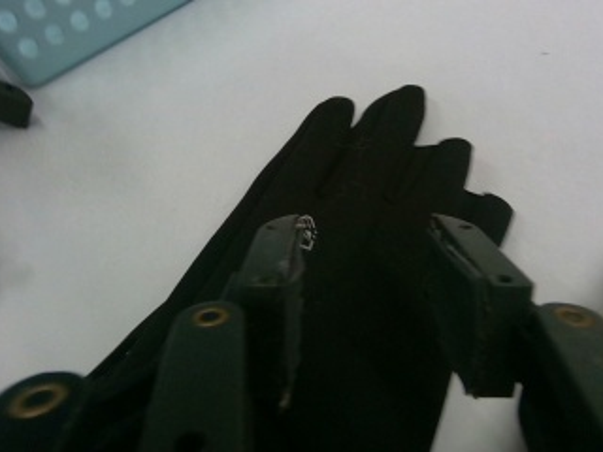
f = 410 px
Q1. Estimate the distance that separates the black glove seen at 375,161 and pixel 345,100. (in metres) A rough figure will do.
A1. 0.04 metres.

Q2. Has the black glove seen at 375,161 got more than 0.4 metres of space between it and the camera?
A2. No.

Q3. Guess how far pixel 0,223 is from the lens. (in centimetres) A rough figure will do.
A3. 20 centimetres.

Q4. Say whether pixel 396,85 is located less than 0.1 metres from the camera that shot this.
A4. No.

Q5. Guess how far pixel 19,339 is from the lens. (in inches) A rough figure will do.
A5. 7 inches.

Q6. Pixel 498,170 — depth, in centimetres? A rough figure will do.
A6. 18 centimetres.

